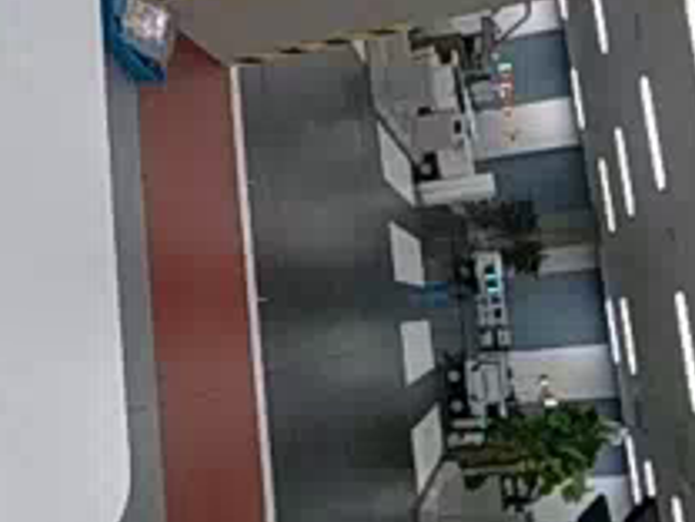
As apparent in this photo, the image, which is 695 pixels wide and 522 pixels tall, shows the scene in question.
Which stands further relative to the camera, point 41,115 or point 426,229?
point 426,229

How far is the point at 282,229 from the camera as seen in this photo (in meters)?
3.678

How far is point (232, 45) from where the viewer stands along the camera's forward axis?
2762mm

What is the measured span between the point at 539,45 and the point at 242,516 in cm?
1096.7

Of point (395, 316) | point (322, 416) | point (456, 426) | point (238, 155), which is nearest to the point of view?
point (238, 155)

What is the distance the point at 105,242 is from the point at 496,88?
12.125 meters

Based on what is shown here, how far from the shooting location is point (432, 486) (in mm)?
6983

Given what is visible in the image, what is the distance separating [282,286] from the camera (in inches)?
140.86

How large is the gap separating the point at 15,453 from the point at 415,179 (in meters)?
8.677

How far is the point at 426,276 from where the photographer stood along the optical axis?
8.574 m

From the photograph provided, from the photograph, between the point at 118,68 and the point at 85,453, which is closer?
the point at 85,453

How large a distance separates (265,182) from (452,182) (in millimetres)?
5896

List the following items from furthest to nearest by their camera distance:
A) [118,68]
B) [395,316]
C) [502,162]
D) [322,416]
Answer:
[502,162] → [395,316] → [322,416] → [118,68]

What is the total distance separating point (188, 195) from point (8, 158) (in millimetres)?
2265

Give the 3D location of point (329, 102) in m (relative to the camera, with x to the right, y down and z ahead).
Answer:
(-0.139, -1.110, 5.030)

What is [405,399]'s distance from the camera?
6.435 m

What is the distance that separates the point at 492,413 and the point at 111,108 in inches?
310.75

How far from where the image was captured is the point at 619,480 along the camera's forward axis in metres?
11.636

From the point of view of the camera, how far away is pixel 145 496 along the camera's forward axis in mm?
2091

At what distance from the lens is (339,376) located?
4.397 meters

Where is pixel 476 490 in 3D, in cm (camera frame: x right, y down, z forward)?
(146.7, 266.3, 880.9)

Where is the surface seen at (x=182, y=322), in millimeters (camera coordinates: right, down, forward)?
(-572, 211, 2462)

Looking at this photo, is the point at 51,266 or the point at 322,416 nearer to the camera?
the point at 51,266
